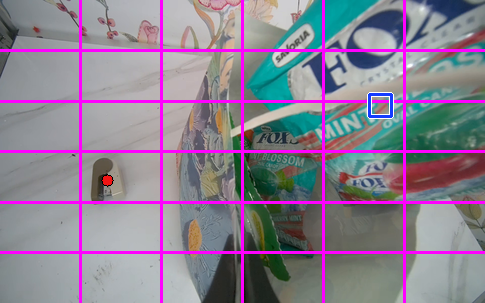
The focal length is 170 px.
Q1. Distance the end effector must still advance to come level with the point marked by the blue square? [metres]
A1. 0.022 metres

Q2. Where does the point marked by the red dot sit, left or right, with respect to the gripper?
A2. left

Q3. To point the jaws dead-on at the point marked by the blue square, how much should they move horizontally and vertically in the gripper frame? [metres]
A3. 0.071 metres right, then 0.067 metres up

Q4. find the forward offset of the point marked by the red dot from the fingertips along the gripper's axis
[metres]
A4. 0.161 metres

